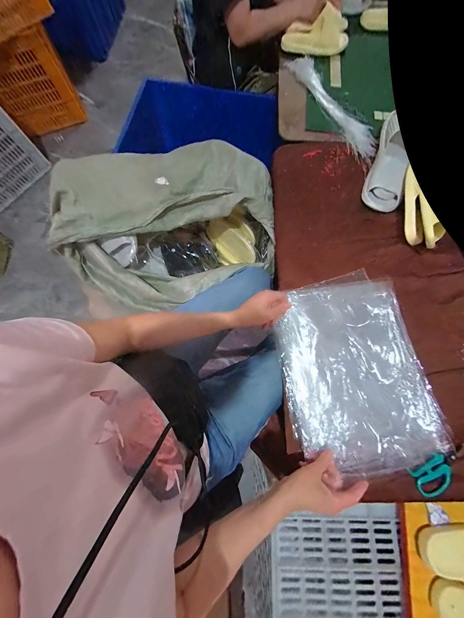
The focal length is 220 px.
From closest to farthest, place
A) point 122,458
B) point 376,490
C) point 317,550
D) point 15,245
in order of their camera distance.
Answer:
point 122,458 → point 376,490 → point 317,550 → point 15,245

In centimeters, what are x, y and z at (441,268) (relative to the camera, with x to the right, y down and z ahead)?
(60.8, -11.8, 62.7)

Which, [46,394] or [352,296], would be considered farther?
[352,296]

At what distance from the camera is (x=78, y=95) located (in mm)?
1405

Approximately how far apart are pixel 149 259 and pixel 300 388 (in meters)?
0.655

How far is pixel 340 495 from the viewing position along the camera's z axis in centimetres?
40.0

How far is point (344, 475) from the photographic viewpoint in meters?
0.426

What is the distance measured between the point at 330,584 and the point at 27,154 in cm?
220.9

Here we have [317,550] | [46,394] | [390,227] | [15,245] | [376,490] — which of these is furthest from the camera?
[15,245]

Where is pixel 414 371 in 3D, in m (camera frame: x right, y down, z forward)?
(0.432, 0.148, 0.513)

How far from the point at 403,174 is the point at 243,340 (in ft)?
2.933

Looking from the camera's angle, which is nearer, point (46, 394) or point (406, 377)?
point (46, 394)

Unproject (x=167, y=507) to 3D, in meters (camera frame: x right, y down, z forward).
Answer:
(-0.078, 0.240, 0.262)

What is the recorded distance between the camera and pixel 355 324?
531 millimetres

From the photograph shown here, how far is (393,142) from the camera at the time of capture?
627mm

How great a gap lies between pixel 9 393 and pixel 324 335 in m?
0.539

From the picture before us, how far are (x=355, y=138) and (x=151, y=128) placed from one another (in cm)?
82.6

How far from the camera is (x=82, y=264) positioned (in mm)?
680

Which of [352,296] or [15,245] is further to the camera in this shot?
[15,245]

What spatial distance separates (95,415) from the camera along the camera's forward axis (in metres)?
0.262

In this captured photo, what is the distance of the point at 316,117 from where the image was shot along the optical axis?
75.3cm

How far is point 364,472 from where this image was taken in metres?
0.431

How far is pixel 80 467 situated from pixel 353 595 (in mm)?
727
